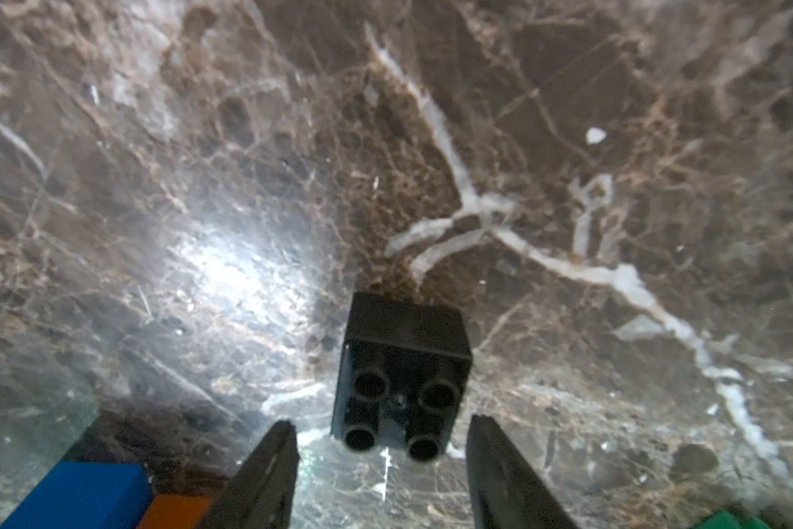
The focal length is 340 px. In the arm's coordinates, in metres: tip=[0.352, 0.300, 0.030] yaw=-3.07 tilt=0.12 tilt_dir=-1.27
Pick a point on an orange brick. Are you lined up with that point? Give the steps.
Orange brick: at (176, 512)
Going straight down, the gripper lands at: (388, 392)
Offset right in the picture ≈ -0.078 m
Offset up in the picture ≈ -0.052 m
Picture right, in the arm's axes = (cos(yaw), sin(yaw)) = (cos(-3.07), sin(-3.07)) = (-0.997, -0.072)
Picture up, in the arm's axes = (-sin(yaw), cos(yaw)) = (0.072, -0.997)
Move = offset right · picture right + offset up · picture up = -0.078 · (-0.997, -0.072) + (-0.052) · (0.072, -0.997) = (0.074, 0.057) m
New position = tip + move = (0.352, 0.300) + (0.074, 0.057) = (0.426, 0.357) m
Length of the move = √(0.074² + 0.057²) = 0.093 m
Lined up (within 0.02 m)? 0.093 ≥ 0.02, so no
